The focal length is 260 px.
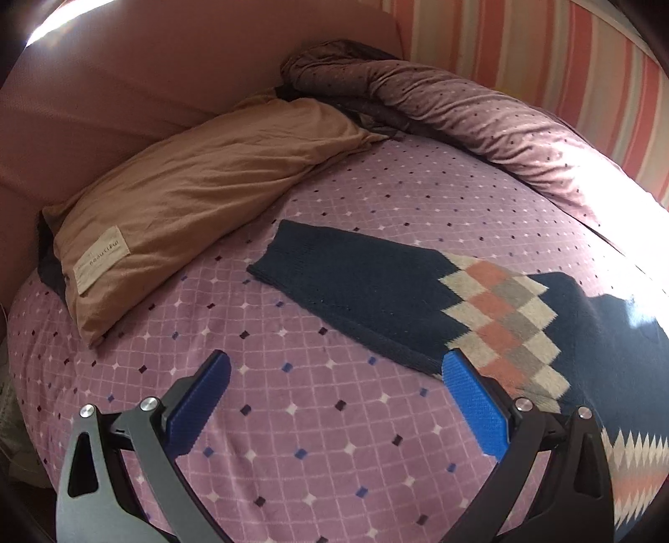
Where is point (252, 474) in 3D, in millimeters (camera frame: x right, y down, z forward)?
(-59, 142, 135)

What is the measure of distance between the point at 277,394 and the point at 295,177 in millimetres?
333

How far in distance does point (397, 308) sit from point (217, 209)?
0.802ft

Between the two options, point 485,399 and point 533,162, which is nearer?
point 485,399

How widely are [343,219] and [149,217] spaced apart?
0.842 feet

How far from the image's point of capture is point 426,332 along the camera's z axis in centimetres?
22.5

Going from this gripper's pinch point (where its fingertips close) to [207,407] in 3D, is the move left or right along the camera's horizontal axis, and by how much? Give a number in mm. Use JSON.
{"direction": "left", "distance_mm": 51}

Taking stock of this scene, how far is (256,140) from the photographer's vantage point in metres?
0.39

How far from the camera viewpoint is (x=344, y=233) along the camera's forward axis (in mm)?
321

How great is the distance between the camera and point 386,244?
1.008 feet

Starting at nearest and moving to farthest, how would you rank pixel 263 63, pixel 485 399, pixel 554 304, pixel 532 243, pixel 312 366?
1. pixel 485 399
2. pixel 312 366
3. pixel 554 304
4. pixel 532 243
5. pixel 263 63

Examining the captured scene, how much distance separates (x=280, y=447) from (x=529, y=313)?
0.924 ft

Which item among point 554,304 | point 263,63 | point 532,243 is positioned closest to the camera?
point 554,304

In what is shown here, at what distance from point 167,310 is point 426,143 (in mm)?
639

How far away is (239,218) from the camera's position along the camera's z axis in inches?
12.70

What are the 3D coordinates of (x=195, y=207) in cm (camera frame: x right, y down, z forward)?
(-17.2, -8.3, 27.8)

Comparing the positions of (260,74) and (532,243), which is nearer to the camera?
(532,243)

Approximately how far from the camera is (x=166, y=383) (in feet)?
0.57

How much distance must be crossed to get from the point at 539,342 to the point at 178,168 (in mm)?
513

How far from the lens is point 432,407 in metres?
0.18

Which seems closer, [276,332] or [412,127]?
[276,332]

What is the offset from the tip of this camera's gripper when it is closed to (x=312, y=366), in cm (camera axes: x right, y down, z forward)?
(-1.9, 4.1, 7.3)

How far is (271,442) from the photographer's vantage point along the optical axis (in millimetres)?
155

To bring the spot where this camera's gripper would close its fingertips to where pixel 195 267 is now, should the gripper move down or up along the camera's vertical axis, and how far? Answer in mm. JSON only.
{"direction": "up", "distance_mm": 43}

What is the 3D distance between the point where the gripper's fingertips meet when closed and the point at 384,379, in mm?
96

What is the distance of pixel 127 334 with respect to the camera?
0.20 meters

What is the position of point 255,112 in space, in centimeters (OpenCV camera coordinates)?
(-18.6, -37.5, 49.2)
